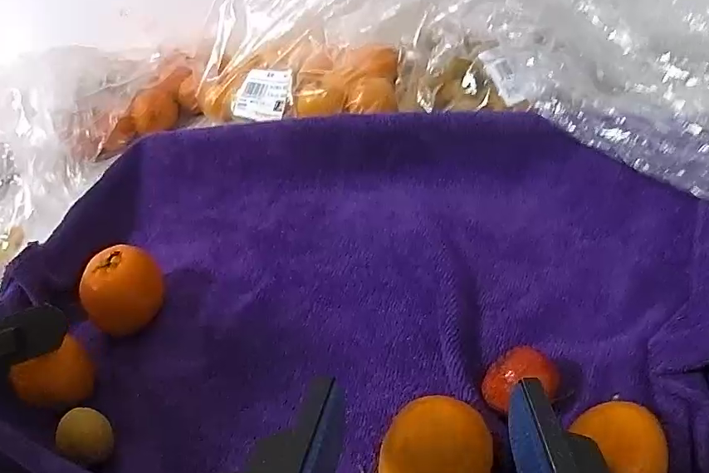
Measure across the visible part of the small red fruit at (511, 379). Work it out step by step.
Real size ≈ 2.4 cm
Opposite edges: (482, 389), (555, 366)
Apparent size = √((555 − 482)² + (389 − 366)²) = 77 px
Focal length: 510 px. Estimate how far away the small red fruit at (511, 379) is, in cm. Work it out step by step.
Distance from the camera = focal length × real size ÷ apparent size = 510 × 2.4 ÷ 77 = 15.9 cm
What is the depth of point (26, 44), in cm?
47.3
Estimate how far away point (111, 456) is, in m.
0.163
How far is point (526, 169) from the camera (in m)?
0.232
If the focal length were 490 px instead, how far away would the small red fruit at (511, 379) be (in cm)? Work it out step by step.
Distance from the camera = focal length × real size ÷ apparent size = 490 × 2.4 ÷ 77 = 15.3 cm
